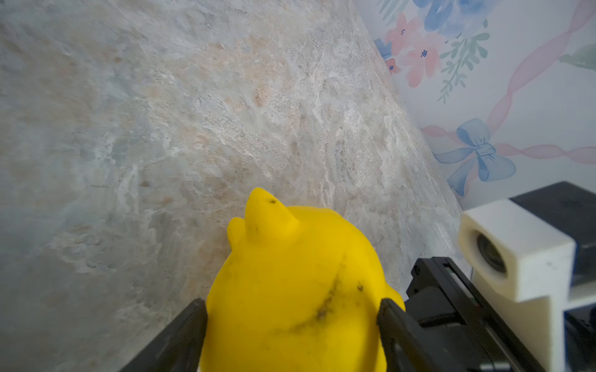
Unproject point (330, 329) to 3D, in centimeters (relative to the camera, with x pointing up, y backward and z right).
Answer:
(-5.0, -8.0, 1.4)

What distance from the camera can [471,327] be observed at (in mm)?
121

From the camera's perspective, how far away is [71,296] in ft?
0.37

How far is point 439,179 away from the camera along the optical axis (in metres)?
0.46

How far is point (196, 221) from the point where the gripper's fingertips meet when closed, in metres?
0.10

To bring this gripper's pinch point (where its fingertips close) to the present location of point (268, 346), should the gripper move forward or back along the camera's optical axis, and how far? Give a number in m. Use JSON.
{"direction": "back", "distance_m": 0.018}

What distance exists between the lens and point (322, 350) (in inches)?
3.05

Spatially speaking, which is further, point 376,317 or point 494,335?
point 494,335

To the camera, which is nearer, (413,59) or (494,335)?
(494,335)

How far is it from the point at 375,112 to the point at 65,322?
1.388 feet

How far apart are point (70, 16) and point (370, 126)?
35.2 centimetres

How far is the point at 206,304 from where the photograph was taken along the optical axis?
9.7 centimetres

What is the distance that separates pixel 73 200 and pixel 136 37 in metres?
0.13

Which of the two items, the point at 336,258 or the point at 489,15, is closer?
the point at 336,258

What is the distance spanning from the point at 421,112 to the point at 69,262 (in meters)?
0.60

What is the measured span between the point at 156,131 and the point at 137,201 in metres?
0.05

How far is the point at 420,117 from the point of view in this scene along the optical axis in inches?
19.50

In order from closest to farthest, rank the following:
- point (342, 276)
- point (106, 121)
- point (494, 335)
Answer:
1. point (342, 276)
2. point (494, 335)
3. point (106, 121)

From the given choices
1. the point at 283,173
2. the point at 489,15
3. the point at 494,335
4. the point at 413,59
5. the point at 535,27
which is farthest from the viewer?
the point at 413,59

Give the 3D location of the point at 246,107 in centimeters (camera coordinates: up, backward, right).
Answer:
(7.8, -21.1, -4.8)

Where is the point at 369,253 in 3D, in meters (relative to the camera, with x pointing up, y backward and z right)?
(-0.029, -0.102, 0.037)

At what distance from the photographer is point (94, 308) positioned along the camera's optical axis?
11.5 cm

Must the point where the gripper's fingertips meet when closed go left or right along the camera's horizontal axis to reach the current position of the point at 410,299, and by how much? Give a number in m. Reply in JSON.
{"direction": "right", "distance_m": 0.079}

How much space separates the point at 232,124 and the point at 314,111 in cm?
12.1

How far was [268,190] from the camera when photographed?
200mm

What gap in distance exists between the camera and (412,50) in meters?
0.46

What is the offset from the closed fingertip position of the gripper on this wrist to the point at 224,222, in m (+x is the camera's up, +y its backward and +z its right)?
(0.025, -0.073, -0.056)
